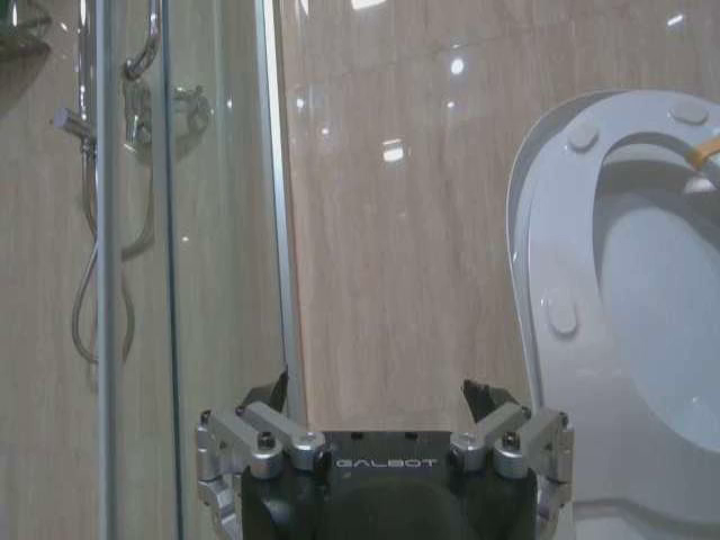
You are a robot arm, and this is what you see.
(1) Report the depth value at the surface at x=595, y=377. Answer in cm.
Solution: Roughly 39.6 centimeters
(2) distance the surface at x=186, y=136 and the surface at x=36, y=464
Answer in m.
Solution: Roughly 0.800 meters
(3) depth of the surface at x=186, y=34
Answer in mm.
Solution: Roughly 549 millimeters
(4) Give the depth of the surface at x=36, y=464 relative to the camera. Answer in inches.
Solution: Roughly 34.2 inches
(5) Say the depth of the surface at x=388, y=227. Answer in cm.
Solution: Roughly 83.8 centimeters
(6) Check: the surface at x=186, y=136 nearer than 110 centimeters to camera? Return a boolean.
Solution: True
